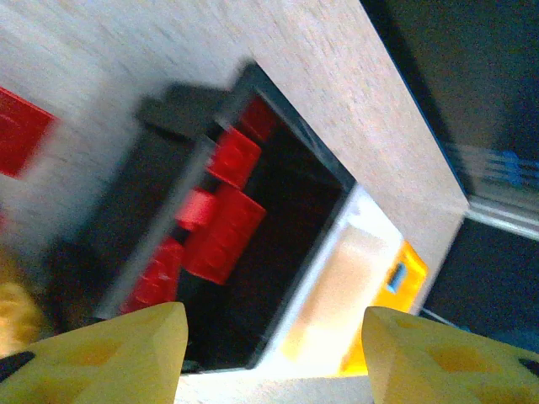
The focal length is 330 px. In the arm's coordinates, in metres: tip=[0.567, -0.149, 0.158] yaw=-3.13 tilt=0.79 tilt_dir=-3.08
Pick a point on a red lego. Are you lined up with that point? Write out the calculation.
Red lego: pixel (18, 131)
Going straight down, the gripper lands at: (140, 220)
Error right in the image ≈ -0.031 m
Error up in the image ≈ 0.041 m
Image right, in the arm's axes = (cos(yaw), sin(yaw)) = (cos(-3.13), sin(-3.13)) = (-1.000, -0.012)
Image up, in the arm's axes = (-sin(yaw), cos(yaw)) = (0.012, -1.000)
Move = error right × image right + error up × image up = -0.031 × (-1.000, -0.012) + 0.041 × (0.012, -1.000) = (0.031, -0.041) m
Goal = tip + move = (0.567, -0.149) + (0.031, -0.041) = (0.598, -0.190) m
Distance to move = √(0.031² + (-0.041)²) = 0.051 m
Lined up (within 0.02 m)? 0.051 ≥ 0.02, so no
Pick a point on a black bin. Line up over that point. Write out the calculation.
Black bin: pixel (160, 223)
Going straight down, the gripper lands at: (140, 220)
Error right in the image ≈ -0.001 m
Error up in the image ≈ 0.008 m
Image right, in the arm's axes = (cos(yaw), sin(yaw)) = (cos(-3.13), sin(-3.13)) = (-1.000, -0.012)
Image up, in the arm's axes = (-sin(yaw), cos(yaw)) = (0.012, -1.000)
Move = error right × image right + error up × image up = -0.001 × (-1.000, -0.012) + 0.008 × (0.012, -1.000) = (0.001, -0.008) m
Goal = tip + move = (0.567, -0.149) + (0.001, -0.008) = (0.568, -0.157) m
Distance to move = √(0.001² + (-0.008)²) = 0.008 m
Lined up to begin with (within 0.02 m)? 0.008 < 0.02, so yes
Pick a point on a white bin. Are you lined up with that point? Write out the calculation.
White bin: pixel (358, 266)
Going straight down, the gripper lands at: (140, 220)
Error right in the image ≈ 0.196 m
Error up in the image ≈ -0.122 m
Image right, in the arm's axes = (cos(yaw), sin(yaw)) = (cos(-3.13), sin(-3.13)) = (-1.000, -0.012)
Image up, in the arm's axes = (-sin(yaw), cos(yaw)) = (0.012, -1.000)
Move = error right × image right + error up × image up = 0.196 × (-1.000, -0.012) + (-0.122) × (0.012, -1.000) = (-0.197, 0.120) m
Goal = tip + move = (0.567, -0.149) + (-0.197, 0.120) = (0.370, -0.029) m
Distance to move = √((-0.197)² + 0.120²) = 0.231 m
Lined up (within 0.02 m)? 0.231 ≥ 0.02, so no
